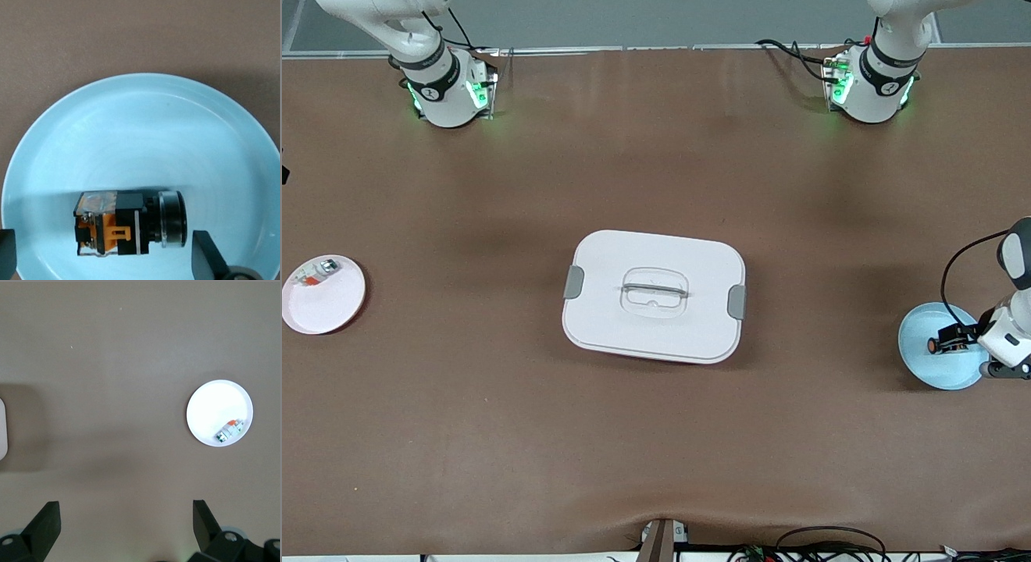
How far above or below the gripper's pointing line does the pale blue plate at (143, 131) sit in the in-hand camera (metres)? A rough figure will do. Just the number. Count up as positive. 0.06
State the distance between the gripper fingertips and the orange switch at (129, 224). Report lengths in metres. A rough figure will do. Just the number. 0.02
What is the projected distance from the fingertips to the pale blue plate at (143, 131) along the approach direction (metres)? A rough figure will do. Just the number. 0.04
